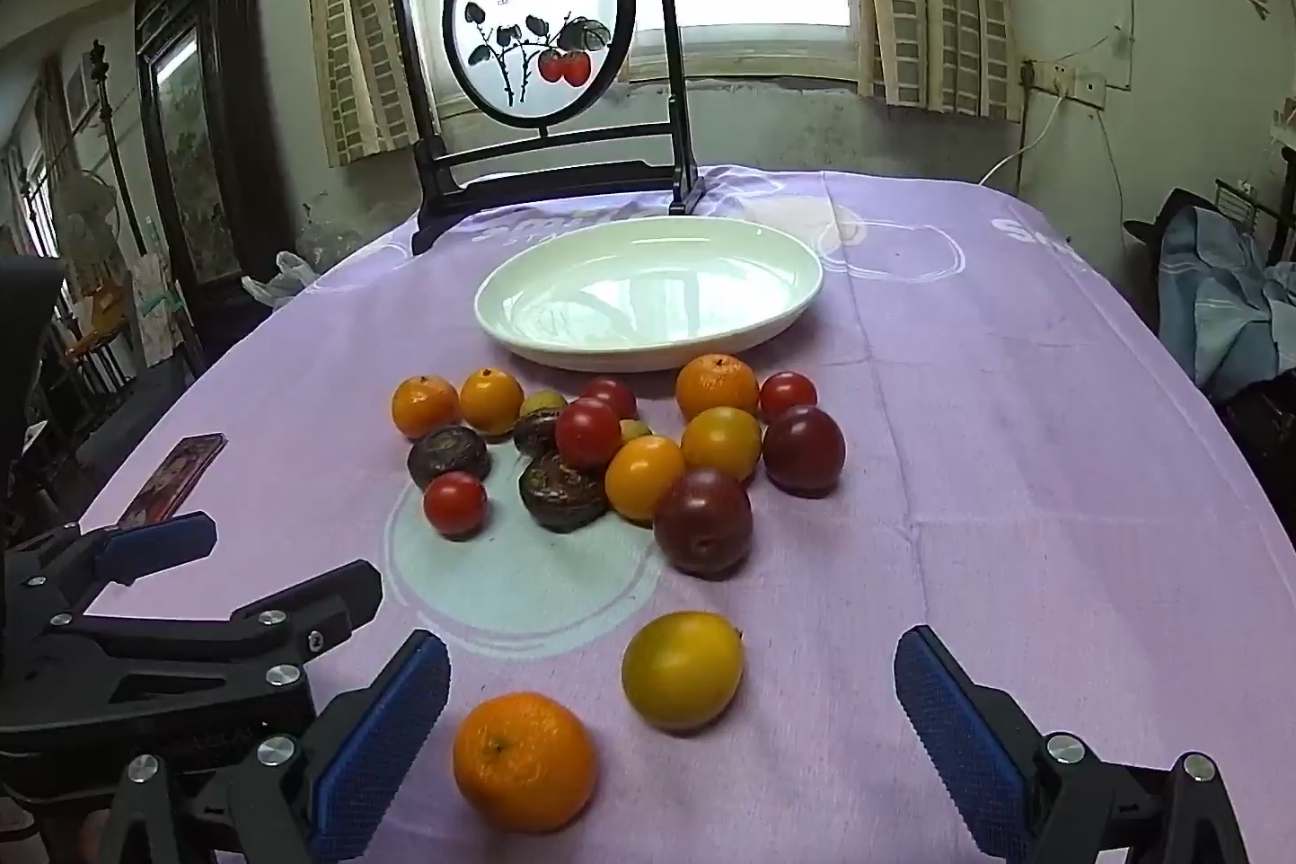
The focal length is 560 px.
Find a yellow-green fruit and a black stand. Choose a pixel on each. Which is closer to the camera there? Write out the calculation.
Yellow-green fruit: at (683, 670), depth ≈ 16.3 cm
Black stand: at (542, 46), depth ≈ 48.0 cm
Depths: 16.3 < 48.0
Answer: yellow-green fruit
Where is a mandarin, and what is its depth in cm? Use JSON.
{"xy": [526, 762], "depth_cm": 13.9}
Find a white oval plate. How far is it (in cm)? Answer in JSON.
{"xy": [798, 306], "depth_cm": 32.3}
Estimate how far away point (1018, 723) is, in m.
0.07
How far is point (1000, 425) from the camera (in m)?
0.27
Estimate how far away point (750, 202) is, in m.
0.57
